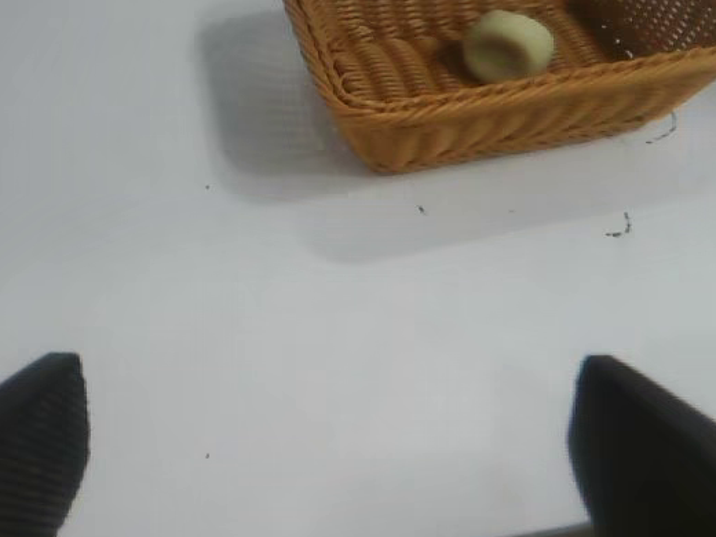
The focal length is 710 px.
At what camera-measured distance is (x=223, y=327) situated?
382 mm

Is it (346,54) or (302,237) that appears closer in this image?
(302,237)

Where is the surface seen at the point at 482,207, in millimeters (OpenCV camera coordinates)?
(76, -38, 436)

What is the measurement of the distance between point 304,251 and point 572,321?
15.3 centimetres

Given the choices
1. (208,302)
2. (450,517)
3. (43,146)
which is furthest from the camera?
(43,146)

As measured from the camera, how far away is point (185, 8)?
53.9cm

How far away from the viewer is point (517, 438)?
0.355 metres

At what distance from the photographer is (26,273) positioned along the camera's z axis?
0.397 metres

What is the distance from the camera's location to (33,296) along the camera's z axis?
1.277 ft

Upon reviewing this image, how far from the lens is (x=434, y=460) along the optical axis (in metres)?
0.346

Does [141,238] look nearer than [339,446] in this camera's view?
No

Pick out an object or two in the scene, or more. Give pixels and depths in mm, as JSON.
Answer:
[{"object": "basket", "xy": [492, 123], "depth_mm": 403}, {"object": "pastry", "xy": [506, 43], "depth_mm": 457}]

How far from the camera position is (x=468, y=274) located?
40.8 centimetres

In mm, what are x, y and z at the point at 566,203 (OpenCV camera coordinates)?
(128, -40, 442)

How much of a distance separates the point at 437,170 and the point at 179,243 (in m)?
0.166

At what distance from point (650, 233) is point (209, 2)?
1.189 ft

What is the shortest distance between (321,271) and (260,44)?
0.208 metres

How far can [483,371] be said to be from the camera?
374 mm
